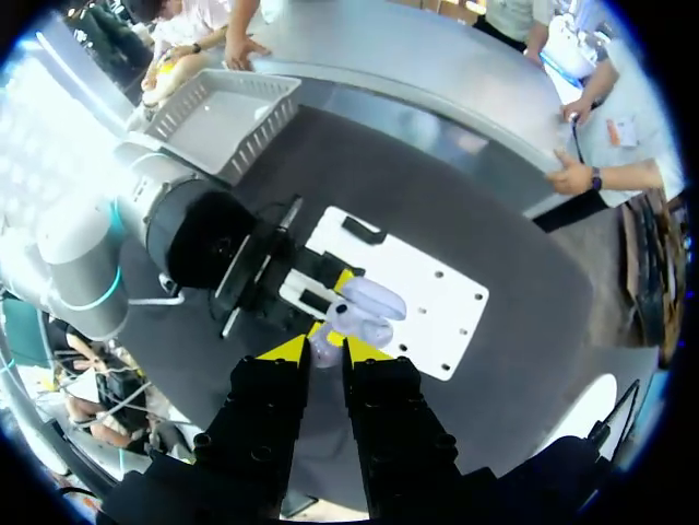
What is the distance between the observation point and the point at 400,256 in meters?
0.332

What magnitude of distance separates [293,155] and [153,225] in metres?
0.324

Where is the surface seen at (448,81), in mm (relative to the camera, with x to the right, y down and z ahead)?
(280, -436, 405)

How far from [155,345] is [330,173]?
0.470 metres

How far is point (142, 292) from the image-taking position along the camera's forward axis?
0.349m

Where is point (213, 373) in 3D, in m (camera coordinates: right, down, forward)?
(-0.208, 0.199, 0.315)

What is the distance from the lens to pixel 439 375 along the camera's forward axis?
0.955 feet

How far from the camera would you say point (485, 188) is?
351 mm

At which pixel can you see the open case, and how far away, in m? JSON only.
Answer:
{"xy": [371, 299], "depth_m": 0.145}

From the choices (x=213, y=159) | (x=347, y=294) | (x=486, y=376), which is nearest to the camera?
(x=347, y=294)

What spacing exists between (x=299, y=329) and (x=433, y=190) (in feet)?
1.032

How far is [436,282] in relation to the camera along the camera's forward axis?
321 millimetres

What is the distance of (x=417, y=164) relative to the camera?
0.367m

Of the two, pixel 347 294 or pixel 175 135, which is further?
pixel 175 135

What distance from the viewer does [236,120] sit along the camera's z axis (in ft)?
1.359

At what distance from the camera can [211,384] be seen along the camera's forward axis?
31.1cm

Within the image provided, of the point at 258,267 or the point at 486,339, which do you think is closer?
the point at 258,267

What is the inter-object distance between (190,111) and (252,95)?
0.188 metres
